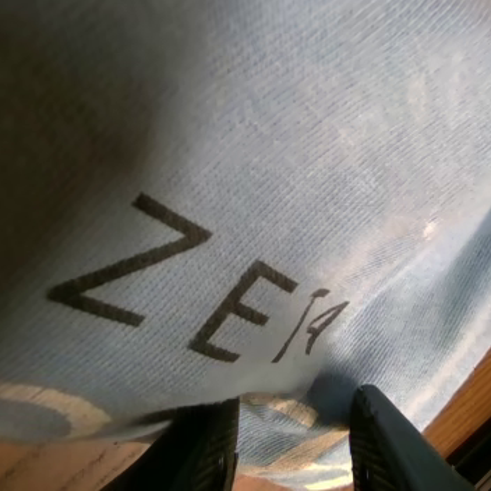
**Question:** Distance and direction, both horizontal and vertical, from the gripper's aim to the T-shirt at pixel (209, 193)?
Options: left by 0.012 metres, then up by 0.049 metres | left by 0.012 metres, then down by 0.049 metres
**Answer:** left by 0.012 metres, then up by 0.049 metres

